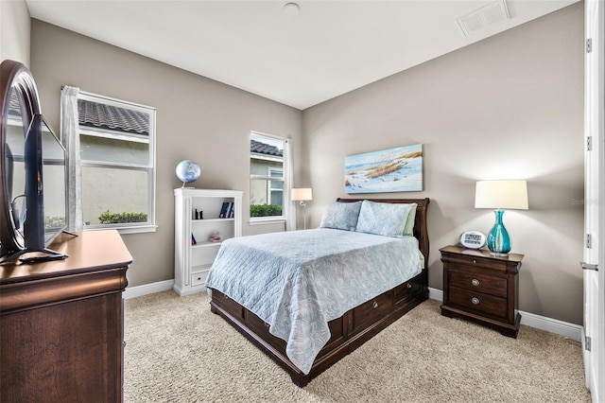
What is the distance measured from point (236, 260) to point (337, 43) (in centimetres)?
256

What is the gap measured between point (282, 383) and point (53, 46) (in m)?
3.78

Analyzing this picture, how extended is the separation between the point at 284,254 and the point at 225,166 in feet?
7.72

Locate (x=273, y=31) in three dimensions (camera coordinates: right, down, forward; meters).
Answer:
(-0.30, -1.76, 2.70)

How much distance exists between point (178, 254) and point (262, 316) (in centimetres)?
191

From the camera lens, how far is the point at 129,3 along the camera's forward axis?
2334 millimetres

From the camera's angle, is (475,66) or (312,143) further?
(312,143)

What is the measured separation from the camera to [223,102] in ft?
12.8

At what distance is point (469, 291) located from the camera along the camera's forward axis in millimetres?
2525

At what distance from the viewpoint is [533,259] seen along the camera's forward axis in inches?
98.3

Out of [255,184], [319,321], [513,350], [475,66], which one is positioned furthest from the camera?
[255,184]

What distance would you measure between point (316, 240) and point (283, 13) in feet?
7.20

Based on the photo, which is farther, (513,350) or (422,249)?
(422,249)

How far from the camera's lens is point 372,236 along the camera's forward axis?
295 cm

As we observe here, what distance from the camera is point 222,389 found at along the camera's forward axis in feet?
5.42

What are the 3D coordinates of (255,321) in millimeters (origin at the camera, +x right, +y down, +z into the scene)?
(-382, 976, 2119)

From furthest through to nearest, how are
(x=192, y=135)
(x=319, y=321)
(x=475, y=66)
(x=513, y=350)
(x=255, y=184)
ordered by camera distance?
(x=255, y=184) → (x=192, y=135) → (x=475, y=66) → (x=513, y=350) → (x=319, y=321)

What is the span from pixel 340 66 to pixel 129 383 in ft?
12.4

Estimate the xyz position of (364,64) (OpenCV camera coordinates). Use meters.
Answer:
(0.79, -1.75, 3.33)

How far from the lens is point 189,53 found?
10.2ft

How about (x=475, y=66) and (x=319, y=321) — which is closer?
(x=319, y=321)

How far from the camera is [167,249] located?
3.37 meters

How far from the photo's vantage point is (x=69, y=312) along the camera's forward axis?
787 millimetres
